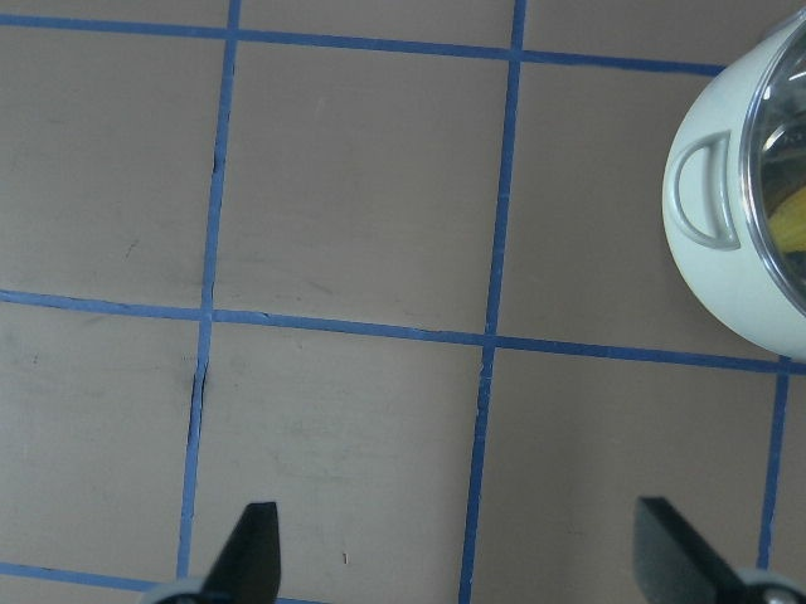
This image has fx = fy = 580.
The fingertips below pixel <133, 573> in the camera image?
no

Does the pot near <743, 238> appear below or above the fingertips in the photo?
above

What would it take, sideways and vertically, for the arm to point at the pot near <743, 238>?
right 0.189 meters; up 0.077 meters

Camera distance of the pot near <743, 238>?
0.348 meters

